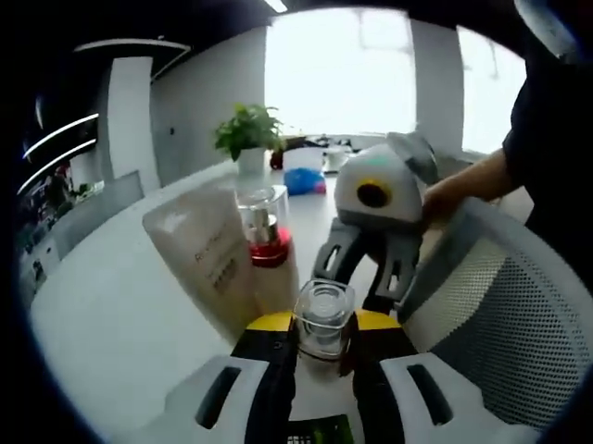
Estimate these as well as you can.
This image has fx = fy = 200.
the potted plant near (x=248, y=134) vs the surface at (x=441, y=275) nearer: the surface at (x=441, y=275)
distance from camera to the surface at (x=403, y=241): 6.1 in
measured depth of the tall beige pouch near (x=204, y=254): 3.0 in
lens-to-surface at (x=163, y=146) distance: 82.1 in
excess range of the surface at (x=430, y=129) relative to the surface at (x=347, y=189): 63.3 in
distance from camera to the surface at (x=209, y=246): 3.2 in
